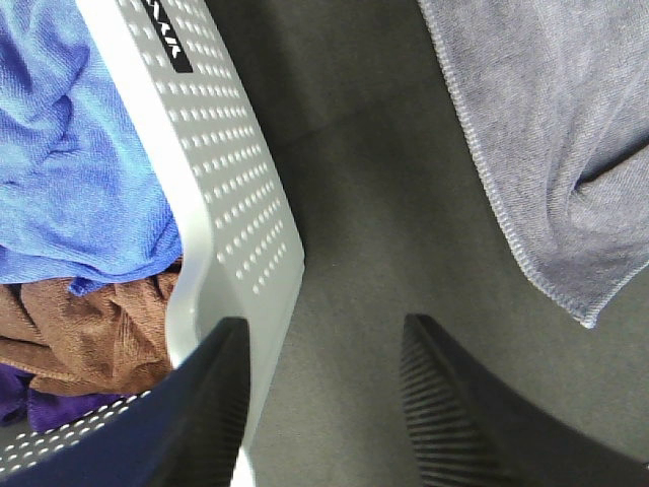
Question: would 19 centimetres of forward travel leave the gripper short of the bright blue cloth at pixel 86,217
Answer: no

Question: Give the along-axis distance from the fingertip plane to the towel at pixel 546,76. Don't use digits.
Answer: eighteen centimetres

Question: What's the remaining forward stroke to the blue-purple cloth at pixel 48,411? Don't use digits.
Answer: fourteen centimetres

